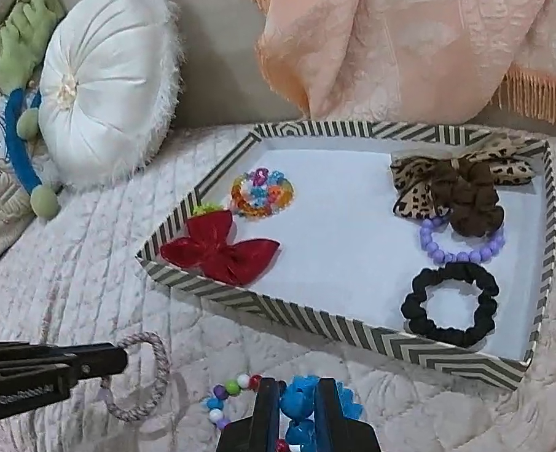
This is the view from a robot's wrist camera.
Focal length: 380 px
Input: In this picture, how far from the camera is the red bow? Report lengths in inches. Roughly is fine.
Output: 13
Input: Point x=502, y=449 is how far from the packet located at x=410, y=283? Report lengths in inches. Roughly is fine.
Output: Not in frame.
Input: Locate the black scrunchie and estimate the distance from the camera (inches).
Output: x=450, y=304, 9 inches
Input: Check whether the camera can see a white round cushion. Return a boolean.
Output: True
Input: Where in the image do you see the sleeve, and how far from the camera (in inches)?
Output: Can't see any sleeve.
